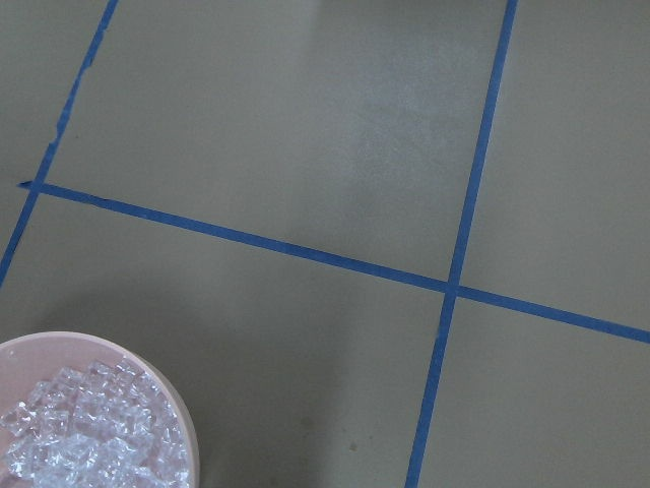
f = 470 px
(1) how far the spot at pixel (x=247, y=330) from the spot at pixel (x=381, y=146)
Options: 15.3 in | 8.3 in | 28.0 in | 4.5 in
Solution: 8.3 in
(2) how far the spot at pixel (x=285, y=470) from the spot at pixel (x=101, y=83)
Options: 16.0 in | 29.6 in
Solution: 16.0 in
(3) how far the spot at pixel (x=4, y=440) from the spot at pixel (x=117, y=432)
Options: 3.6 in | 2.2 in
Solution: 3.6 in
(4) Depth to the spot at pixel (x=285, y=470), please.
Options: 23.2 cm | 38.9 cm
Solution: 38.9 cm
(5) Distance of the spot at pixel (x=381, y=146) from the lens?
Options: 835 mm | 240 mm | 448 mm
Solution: 448 mm
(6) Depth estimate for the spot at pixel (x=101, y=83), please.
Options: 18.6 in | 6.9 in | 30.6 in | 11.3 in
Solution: 18.6 in
